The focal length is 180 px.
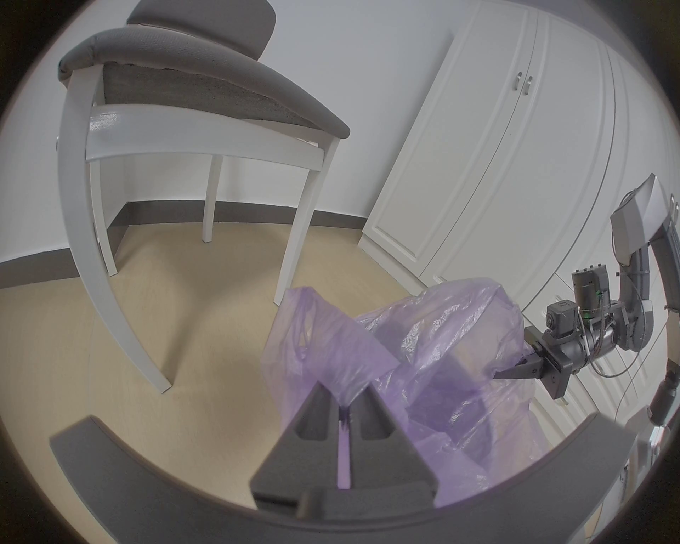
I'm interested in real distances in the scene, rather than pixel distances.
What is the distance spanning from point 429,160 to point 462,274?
49.5 centimetres

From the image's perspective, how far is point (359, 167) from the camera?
3.102 feet

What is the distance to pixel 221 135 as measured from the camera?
0.13m

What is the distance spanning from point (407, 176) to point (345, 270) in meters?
0.51

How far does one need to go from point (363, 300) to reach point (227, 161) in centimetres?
73.0

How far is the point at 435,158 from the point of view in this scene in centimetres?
64.6

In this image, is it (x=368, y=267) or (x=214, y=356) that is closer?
(x=214, y=356)

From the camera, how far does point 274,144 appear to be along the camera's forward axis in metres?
0.19

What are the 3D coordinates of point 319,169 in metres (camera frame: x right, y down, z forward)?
(-0.038, -0.181, 0.299)

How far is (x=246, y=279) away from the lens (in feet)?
1.65

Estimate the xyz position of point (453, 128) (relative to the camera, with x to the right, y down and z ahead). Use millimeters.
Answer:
(460, -586, 559)

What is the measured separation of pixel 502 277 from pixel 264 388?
783 mm

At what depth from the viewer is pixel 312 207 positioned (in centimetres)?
35.1

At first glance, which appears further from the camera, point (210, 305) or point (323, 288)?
point (323, 288)

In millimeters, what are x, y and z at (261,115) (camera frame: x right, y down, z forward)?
(-149, -293, 261)

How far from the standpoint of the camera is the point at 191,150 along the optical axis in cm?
11.2

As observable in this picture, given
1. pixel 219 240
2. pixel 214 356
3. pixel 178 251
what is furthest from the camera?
pixel 219 240

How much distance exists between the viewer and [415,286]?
80.1cm

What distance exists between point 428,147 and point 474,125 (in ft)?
0.71

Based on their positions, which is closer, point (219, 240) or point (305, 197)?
point (305, 197)

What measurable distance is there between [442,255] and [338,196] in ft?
2.08

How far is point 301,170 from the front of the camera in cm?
77.1

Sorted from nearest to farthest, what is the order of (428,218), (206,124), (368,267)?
(206,124) < (428,218) < (368,267)
